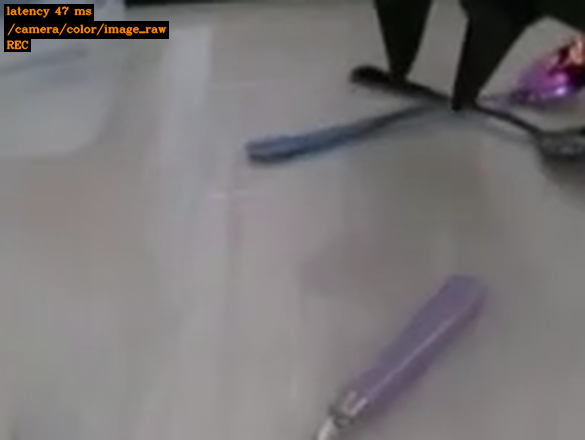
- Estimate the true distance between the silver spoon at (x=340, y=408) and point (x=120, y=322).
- 104 millimetres
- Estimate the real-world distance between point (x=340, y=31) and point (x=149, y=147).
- 161 millimetres
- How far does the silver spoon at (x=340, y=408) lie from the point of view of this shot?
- 334 millimetres
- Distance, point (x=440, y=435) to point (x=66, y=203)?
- 223 millimetres
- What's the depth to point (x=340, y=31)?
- 601 millimetres
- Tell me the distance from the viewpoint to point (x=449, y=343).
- 366 millimetres
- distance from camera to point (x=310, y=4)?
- 635 millimetres
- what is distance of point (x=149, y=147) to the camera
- 500 millimetres
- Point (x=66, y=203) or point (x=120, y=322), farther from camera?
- point (x=66, y=203)
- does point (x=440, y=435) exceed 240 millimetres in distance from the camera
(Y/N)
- Y
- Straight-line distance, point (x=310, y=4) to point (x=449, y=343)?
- 328 millimetres
